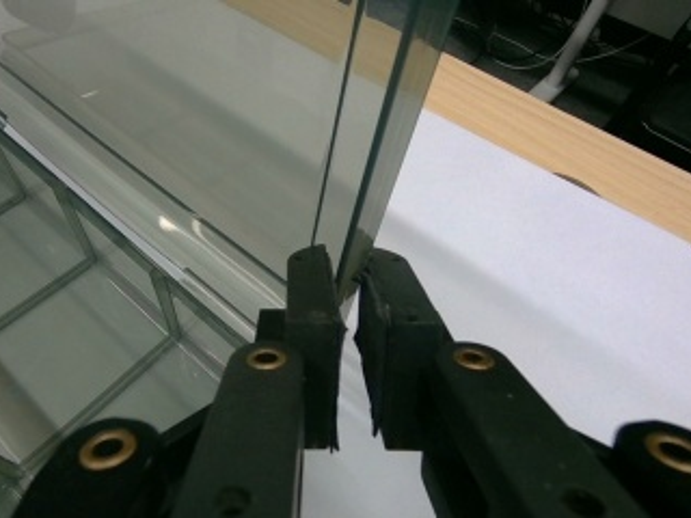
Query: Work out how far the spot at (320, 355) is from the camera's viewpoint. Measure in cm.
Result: 7.7 cm
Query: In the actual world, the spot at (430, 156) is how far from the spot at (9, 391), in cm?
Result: 20.4 cm
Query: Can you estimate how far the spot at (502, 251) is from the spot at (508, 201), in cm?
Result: 3.1 cm
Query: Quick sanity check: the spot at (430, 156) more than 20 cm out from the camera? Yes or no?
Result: yes
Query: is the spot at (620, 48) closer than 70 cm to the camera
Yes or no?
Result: no
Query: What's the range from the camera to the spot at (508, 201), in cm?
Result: 22.8 cm
